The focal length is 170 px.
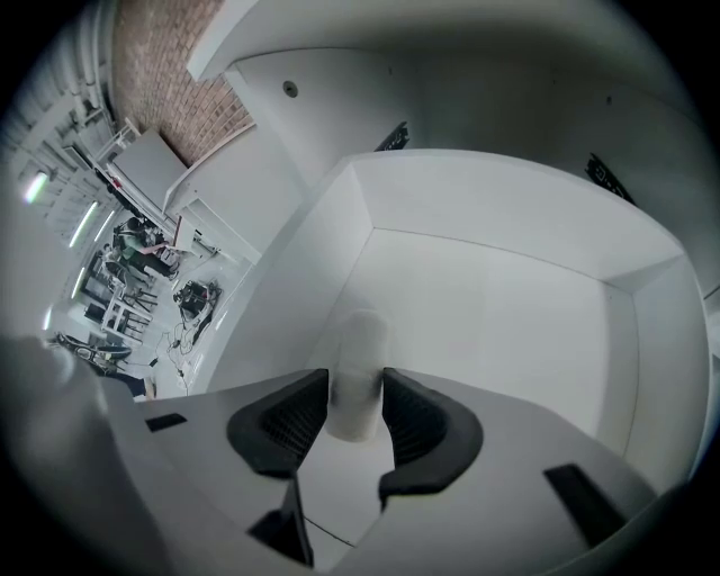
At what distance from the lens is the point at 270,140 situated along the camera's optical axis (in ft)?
1.696

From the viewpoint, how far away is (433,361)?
99 millimetres

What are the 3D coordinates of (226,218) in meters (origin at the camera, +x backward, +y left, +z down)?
(-0.494, 0.466, -0.229)

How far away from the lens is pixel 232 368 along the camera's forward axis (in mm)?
73

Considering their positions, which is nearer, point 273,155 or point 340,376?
point 340,376

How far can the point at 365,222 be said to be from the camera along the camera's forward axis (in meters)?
0.154

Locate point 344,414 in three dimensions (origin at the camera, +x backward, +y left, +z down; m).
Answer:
(-0.098, 0.009, 0.090)

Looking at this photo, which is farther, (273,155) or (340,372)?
(273,155)

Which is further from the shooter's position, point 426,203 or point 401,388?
point 426,203

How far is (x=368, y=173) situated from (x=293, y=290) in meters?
0.103

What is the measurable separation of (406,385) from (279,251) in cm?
10.0

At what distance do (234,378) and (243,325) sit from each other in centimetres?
3.2

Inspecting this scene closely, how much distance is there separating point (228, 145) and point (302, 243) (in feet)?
2.194

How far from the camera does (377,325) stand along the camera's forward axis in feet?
0.358

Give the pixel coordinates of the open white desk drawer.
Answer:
[507,224]

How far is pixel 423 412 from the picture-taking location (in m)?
0.061

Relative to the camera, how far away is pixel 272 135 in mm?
515

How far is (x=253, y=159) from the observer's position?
1.623ft
